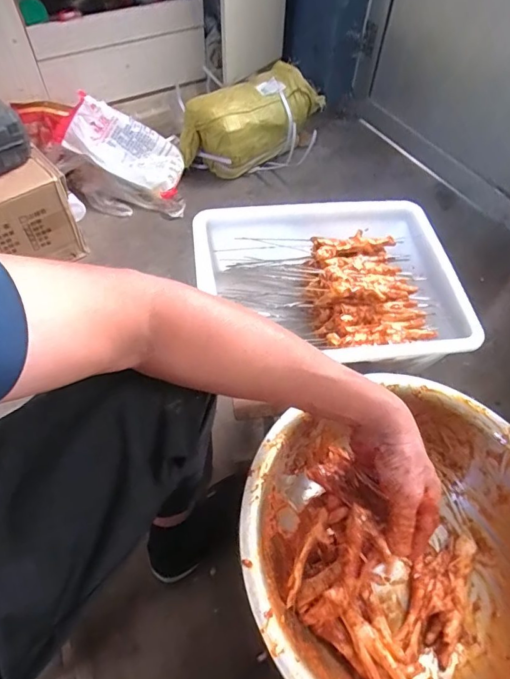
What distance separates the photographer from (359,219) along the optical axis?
2.257 ft

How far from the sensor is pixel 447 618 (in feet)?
1.382

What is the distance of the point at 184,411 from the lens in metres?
0.348

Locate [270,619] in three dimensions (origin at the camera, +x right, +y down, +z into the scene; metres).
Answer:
(0.012, 0.222, 0.338)

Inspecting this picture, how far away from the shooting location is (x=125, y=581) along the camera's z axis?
672mm

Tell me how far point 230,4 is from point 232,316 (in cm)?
124.4

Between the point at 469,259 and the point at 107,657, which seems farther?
the point at 469,259

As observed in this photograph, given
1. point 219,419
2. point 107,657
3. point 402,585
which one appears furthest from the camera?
point 219,419

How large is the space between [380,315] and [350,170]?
93.3 cm

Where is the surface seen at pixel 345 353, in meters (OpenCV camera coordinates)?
(0.113, 0.018, 0.531)

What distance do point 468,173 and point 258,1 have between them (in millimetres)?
789

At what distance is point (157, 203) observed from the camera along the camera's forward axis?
3.816 ft

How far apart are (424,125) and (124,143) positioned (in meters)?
0.897

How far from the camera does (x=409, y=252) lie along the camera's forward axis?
0.677m

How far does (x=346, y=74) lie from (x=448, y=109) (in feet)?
1.195

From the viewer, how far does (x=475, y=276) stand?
3.534 ft

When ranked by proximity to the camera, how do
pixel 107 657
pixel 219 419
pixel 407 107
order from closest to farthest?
pixel 107 657, pixel 219 419, pixel 407 107

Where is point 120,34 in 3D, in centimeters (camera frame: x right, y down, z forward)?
(-32.8, -74.7, 104.7)

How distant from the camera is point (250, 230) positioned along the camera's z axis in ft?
2.185

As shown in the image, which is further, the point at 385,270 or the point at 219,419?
the point at 219,419

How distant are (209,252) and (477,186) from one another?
3.026ft

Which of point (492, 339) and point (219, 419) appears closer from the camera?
point (219, 419)

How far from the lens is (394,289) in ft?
1.993
